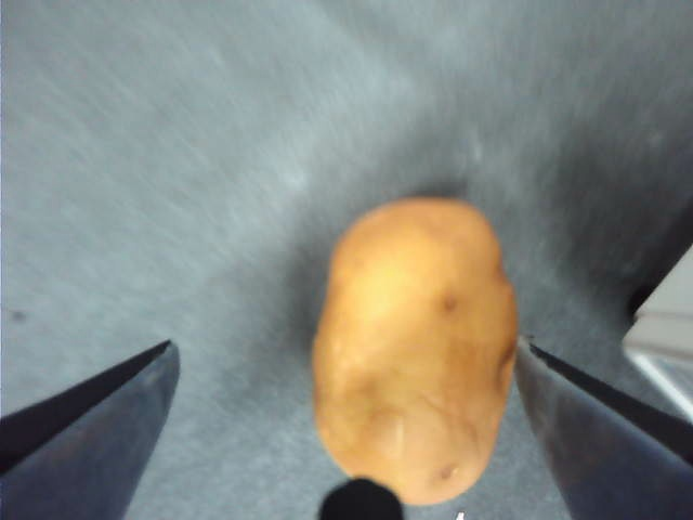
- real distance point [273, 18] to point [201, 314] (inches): 4.3
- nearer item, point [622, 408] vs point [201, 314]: point [622, 408]
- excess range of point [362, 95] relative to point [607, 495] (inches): 3.3
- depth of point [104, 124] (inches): 6.7
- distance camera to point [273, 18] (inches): 7.0
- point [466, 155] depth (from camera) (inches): 7.3
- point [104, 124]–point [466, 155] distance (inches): 5.1
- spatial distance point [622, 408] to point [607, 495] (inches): 0.7
